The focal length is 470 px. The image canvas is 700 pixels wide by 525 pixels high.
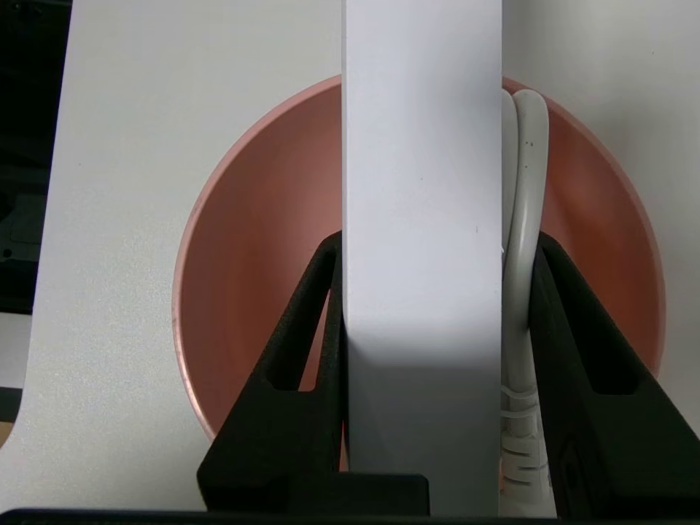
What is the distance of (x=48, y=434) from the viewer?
0.233 meters

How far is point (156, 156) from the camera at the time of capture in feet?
0.766

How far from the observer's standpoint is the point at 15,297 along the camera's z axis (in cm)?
35.0

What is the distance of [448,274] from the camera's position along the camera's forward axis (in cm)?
10.0

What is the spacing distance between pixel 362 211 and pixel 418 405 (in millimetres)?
44

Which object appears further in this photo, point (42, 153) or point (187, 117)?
point (42, 153)

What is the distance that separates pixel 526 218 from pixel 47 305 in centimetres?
22.4

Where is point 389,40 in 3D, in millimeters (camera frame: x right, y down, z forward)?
(9, -48, 101)

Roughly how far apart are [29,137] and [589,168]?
1.076 feet

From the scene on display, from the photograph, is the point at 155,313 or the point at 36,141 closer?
the point at 155,313

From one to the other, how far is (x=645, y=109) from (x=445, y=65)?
0.171m

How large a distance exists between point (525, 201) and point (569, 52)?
0.149m

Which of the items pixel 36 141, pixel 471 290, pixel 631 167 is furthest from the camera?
pixel 36 141

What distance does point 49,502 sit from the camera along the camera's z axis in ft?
0.761

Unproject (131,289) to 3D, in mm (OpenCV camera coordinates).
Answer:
(-102, 13, 232)

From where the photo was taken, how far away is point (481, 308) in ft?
0.328

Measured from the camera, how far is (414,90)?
0.101 metres

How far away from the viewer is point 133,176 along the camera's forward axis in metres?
0.234

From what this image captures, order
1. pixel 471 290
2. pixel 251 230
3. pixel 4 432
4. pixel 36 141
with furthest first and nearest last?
pixel 4 432 > pixel 36 141 > pixel 251 230 > pixel 471 290

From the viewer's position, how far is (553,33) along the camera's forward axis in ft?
0.727

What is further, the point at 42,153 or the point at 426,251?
the point at 42,153

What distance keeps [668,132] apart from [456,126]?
0.575ft

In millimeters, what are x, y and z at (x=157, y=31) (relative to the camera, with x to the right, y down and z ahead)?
(-92, -111, 236)
